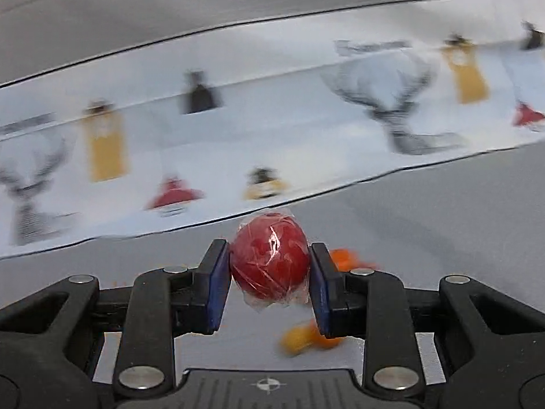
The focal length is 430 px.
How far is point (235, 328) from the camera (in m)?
0.402
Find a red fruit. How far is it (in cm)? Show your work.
Position in the image: (269, 252)
Edges: (244, 225), (296, 288)
Apparent span = sqrt((296 - 244)^2 + (288 - 225)^2) = 82 px
Real span: about 2.5 cm
Depth = focal length * real span / apparent span = 430 * 2.5 / 82 = 13.1 cm
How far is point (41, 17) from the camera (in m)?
0.623
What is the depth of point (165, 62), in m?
0.650
